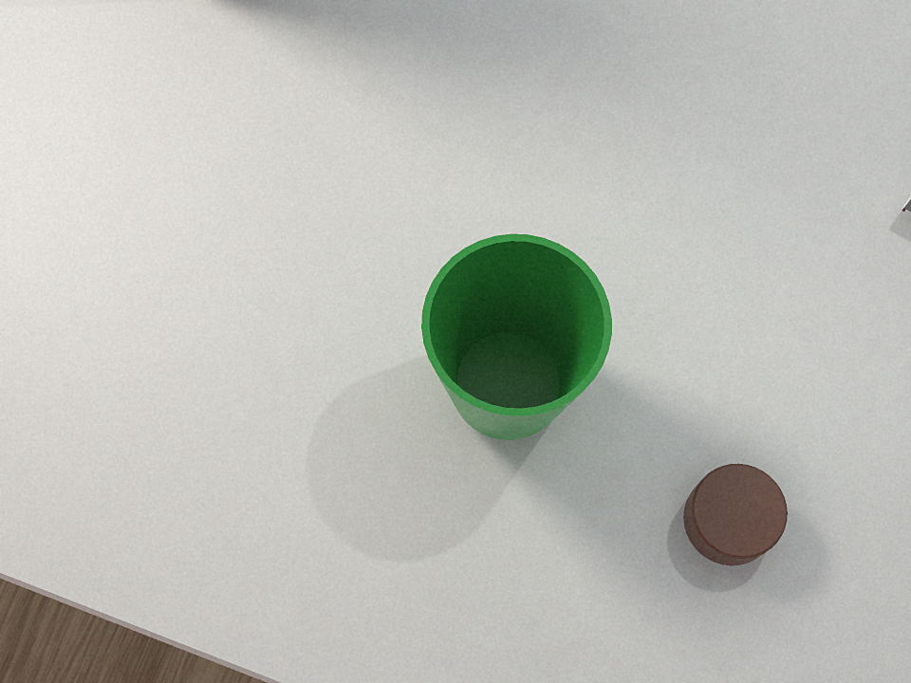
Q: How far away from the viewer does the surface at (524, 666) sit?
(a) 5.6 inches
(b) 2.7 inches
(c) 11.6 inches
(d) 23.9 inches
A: (d) 23.9 inches
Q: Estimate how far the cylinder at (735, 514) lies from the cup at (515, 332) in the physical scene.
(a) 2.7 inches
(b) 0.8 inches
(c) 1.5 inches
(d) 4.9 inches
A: (d) 4.9 inches
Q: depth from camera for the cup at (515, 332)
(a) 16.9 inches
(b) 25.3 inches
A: (b) 25.3 inches
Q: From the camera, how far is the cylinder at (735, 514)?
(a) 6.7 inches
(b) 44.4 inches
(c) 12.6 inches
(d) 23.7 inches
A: (d) 23.7 inches
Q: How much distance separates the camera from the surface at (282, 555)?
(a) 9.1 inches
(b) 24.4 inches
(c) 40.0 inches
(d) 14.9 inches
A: (b) 24.4 inches
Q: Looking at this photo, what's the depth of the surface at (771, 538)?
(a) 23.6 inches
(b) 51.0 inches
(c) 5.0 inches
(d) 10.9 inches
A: (a) 23.6 inches
